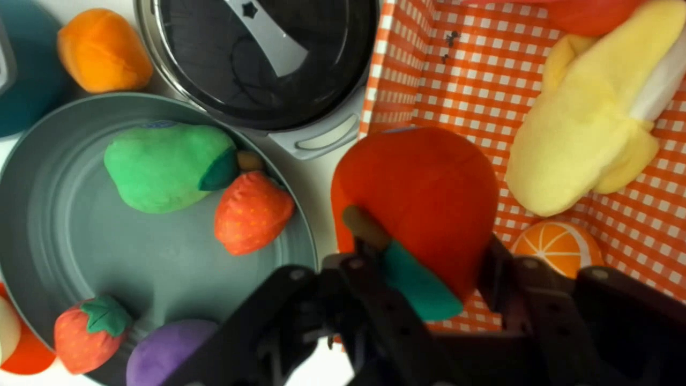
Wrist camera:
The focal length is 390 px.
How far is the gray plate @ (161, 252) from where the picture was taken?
32.4 centimeters.

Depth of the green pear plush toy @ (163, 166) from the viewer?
24.5 centimeters.

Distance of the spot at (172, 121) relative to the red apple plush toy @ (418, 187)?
20.2 centimeters.

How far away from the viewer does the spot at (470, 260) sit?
13.7 centimeters.

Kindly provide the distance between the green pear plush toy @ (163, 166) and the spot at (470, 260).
19.4 centimeters.

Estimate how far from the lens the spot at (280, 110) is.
20.5 centimeters.

